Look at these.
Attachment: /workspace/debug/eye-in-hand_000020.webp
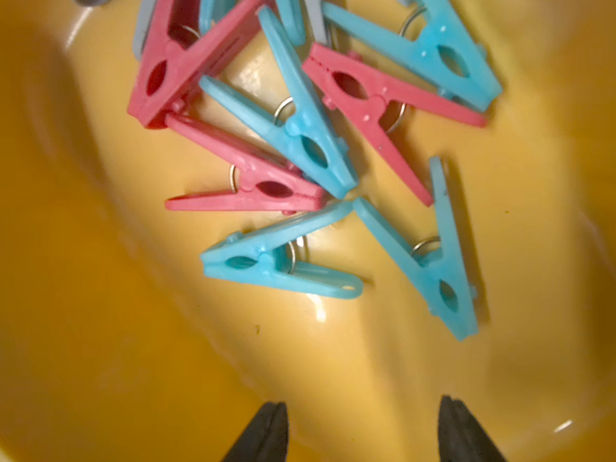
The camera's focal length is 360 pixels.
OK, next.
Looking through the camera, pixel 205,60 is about 112mm away.
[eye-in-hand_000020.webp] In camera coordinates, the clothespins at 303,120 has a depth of 108mm.
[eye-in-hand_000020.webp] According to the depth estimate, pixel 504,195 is 108mm from the camera.
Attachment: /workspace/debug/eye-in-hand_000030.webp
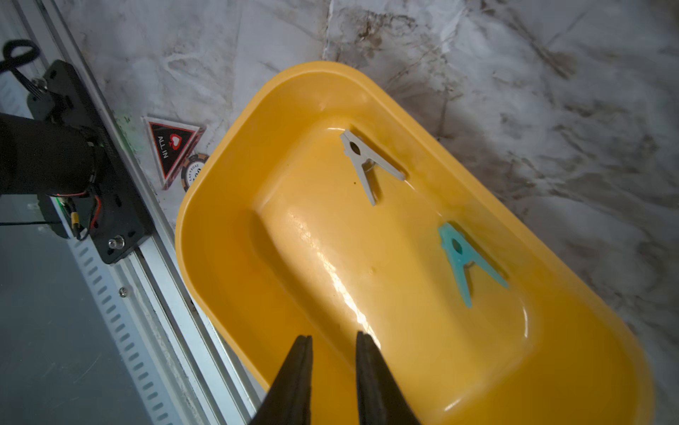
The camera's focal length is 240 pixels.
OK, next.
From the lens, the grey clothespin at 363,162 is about 183mm away.
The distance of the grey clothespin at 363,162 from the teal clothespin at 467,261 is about 100mm.
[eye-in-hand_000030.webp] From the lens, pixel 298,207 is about 202mm away.
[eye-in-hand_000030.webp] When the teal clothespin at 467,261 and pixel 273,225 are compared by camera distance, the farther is pixel 273,225.
